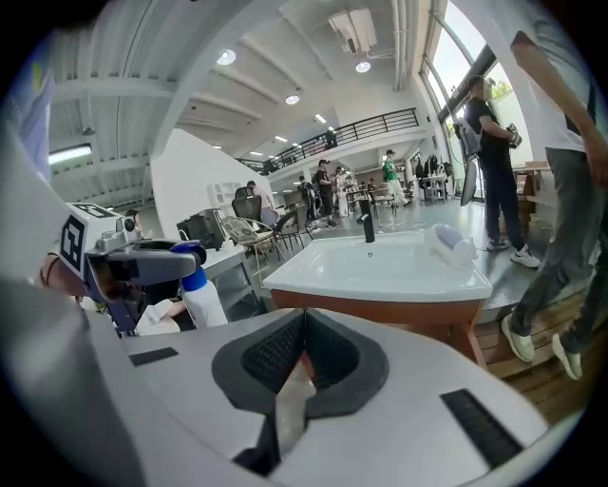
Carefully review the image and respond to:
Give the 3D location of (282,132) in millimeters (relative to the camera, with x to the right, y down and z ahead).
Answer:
(-1164, -5411, 6321)

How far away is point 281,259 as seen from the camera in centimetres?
205.1

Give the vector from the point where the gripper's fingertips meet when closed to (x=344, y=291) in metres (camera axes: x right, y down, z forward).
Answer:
(0.098, 0.070, 0.214)

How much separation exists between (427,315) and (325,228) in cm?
325.3

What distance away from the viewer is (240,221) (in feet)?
3.876

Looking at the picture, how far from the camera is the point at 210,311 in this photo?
0.130 m

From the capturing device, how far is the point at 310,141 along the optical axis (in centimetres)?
617.5

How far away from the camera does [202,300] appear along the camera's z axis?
0.128m

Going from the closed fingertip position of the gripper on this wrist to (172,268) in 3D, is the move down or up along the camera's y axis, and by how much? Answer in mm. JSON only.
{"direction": "up", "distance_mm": 24}

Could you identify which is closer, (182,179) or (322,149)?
(182,179)

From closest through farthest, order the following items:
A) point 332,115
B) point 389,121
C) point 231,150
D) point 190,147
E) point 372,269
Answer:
point 372,269 < point 190,147 < point 389,121 < point 332,115 < point 231,150

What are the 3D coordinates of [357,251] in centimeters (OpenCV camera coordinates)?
(21.4, 5.2, 57.1)

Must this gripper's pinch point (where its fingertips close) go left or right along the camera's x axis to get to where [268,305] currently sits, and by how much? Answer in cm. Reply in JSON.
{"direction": "left", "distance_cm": 33.9}

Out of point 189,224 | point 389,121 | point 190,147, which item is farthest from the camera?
point 389,121

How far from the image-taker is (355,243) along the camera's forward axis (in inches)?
23.73

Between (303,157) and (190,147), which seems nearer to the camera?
(190,147)

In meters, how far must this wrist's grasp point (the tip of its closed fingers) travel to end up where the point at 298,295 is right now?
0.308

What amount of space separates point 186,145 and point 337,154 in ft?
17.493

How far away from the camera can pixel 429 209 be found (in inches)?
108.39

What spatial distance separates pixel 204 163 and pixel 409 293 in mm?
4768

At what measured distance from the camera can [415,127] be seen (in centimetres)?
362.0

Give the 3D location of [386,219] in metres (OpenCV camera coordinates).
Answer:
(1.764, -0.432, 2.896)

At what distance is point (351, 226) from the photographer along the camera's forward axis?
118.76 inches

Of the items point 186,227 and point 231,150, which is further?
point 231,150

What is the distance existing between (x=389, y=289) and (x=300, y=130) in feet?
27.315

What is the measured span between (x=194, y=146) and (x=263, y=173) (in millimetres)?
4850

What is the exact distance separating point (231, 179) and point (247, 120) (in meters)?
4.510
